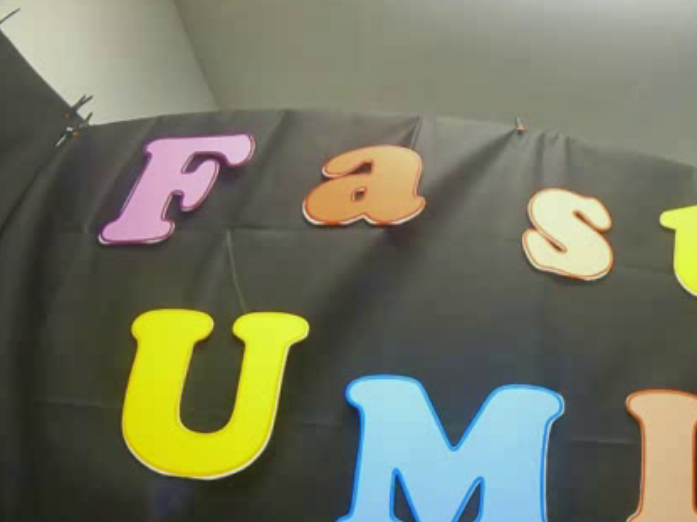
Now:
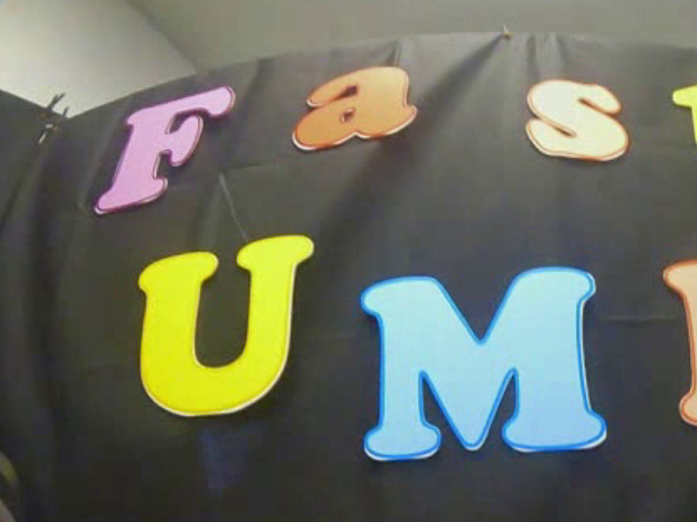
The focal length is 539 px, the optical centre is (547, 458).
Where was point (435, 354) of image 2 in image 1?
[410, 455]
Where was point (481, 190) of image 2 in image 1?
[472, 297]
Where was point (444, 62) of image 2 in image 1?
[457, 152]
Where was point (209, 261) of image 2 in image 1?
[204, 322]
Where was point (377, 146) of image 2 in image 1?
[381, 233]
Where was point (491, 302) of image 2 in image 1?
[467, 412]
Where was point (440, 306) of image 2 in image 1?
[420, 408]
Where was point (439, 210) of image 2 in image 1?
[431, 310]
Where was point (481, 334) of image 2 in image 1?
[454, 441]
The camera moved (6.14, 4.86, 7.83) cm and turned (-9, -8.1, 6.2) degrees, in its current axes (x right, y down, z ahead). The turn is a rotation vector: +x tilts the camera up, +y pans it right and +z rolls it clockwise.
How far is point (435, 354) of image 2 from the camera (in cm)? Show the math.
Same point in image 1: (410, 455)
Lens distortion: too large to triangulate
Depth by eye ~ 78.7 cm
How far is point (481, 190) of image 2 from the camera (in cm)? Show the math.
Same point in image 1: (472, 297)
Lens distortion: too large to triangulate
Depth by eye ~ 79.5 cm
